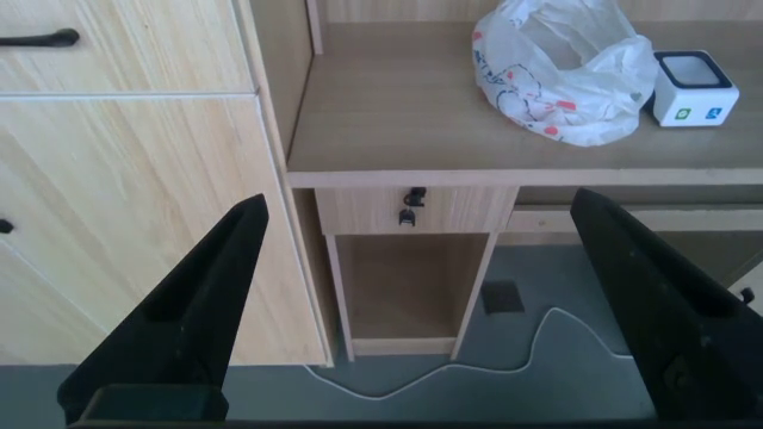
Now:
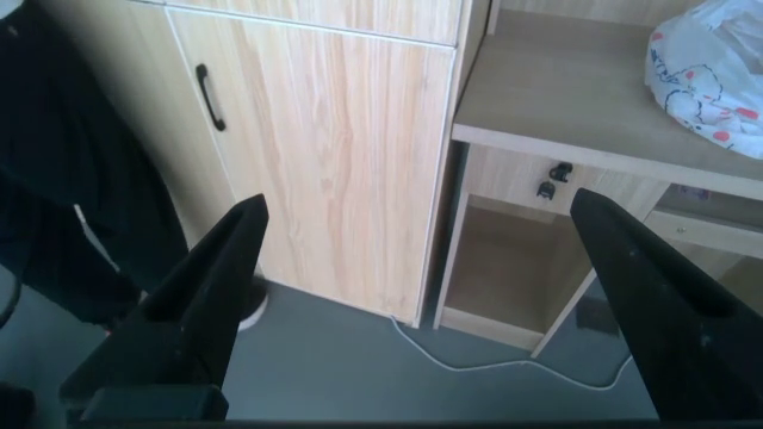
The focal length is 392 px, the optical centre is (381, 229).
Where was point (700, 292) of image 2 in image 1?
on the gripper
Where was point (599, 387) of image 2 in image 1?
[518, 368]
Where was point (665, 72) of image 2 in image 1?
[490, 73]
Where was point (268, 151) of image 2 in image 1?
[85, 241]
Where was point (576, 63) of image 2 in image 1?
[410, 73]
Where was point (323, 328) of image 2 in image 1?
[230, 399]
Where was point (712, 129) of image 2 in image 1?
[542, 125]
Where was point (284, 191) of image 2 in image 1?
[125, 277]
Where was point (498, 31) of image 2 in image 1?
[328, 49]
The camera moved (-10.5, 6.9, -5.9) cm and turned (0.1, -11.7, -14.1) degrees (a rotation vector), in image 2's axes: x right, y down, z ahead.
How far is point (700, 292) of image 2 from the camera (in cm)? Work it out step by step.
Same point in image 1: it moves with the camera, so can't triangulate
Depth: about 8.5 cm
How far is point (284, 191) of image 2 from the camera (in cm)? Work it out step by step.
Same point in image 1: (125, 277)
Lens distortion: small
Corrected for the turn = (125, 277) rotated by (-0.1, 11.7, 14.1) degrees = (223, 225)
Parallax in x = 223 - 284 = -61 px
Pixels from centre = 223 - 381 = -158 px
Depth = (focal length * move right - pixels from centre * move ahead) / parallax = (392 * (-10.5) - (-158) * (-5.9)) / (-61) = (-4116 - 932.2) / (-61) = -5048.2 / (-61) = 82.8 cm
